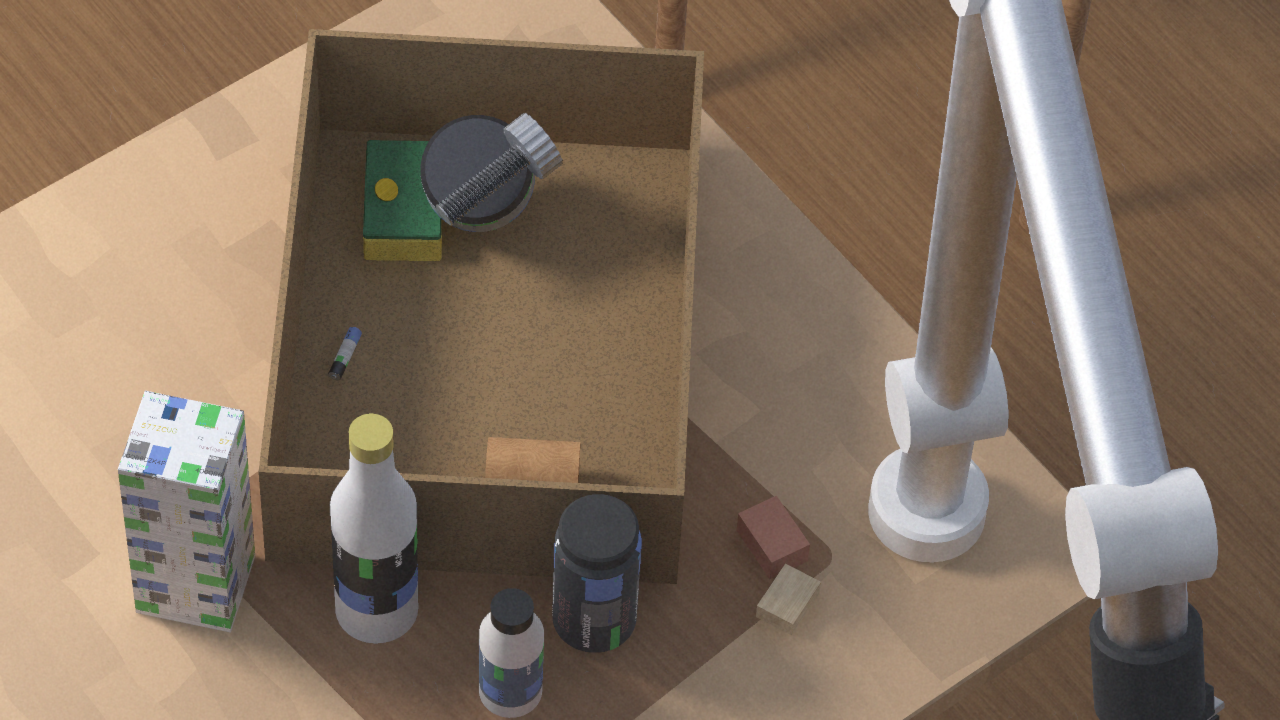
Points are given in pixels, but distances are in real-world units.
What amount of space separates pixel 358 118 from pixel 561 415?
0.308 meters

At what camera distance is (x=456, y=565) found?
3023 millimetres

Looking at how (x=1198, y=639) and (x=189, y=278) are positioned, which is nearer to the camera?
(x=1198, y=639)

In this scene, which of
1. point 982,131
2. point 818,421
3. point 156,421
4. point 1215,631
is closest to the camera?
point 982,131

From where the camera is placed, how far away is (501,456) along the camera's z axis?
3.024m

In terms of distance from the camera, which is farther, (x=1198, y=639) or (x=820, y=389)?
(x=820, y=389)

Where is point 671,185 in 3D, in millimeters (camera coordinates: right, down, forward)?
(24, -135, 3231)

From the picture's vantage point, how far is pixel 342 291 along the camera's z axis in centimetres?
316.3

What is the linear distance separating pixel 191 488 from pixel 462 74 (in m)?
0.490

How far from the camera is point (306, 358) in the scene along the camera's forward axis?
312.7cm

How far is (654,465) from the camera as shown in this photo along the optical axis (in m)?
3.084

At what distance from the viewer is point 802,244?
320.7cm

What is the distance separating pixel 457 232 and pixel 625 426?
0.716 ft

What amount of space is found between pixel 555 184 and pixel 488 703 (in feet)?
1.534

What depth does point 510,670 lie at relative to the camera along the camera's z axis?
9.539 feet

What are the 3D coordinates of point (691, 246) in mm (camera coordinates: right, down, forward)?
(38, -83, 3054)

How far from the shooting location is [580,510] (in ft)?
9.553

